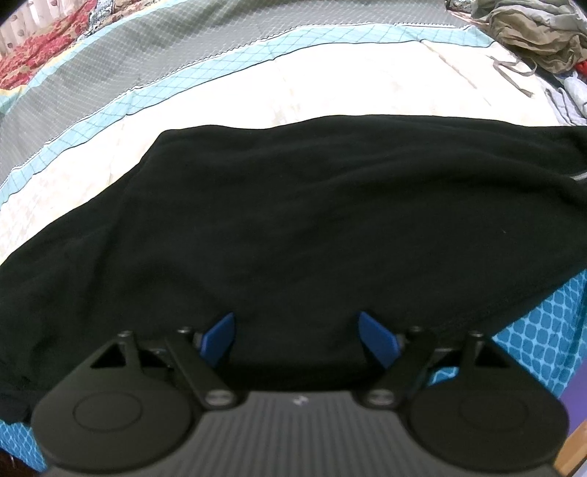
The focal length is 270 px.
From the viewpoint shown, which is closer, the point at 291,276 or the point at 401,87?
the point at 291,276

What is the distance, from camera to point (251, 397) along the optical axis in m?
0.063

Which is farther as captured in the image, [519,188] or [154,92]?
[154,92]

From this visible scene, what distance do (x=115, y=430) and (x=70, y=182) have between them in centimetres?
35.8

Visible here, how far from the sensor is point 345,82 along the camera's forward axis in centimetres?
25.8

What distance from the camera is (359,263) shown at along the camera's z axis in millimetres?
159

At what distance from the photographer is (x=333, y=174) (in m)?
0.178

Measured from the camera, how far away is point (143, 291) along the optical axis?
16.2cm

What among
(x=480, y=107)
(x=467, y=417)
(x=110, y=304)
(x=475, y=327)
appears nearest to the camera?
(x=467, y=417)

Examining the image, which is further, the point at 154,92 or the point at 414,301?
the point at 154,92

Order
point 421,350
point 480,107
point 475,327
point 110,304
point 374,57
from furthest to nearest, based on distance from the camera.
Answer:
point 374,57 > point 480,107 > point 110,304 > point 475,327 > point 421,350

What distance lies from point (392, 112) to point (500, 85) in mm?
216

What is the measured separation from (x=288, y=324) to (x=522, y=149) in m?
0.238

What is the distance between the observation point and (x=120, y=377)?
0.197 ft

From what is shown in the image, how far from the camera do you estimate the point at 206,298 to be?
0.518ft

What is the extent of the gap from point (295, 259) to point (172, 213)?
9.6 cm

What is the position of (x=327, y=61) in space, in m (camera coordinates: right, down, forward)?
(0.034, -0.240, 0.283)

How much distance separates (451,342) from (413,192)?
11.3 centimetres

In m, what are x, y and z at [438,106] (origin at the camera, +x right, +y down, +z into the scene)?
(0.142, -0.150, 0.228)

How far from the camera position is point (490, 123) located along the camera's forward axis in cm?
18.9

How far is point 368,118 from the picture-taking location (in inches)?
7.84

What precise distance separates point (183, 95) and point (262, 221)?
0.264 metres

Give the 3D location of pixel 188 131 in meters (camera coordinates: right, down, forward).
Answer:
(-0.098, -0.106, 0.209)
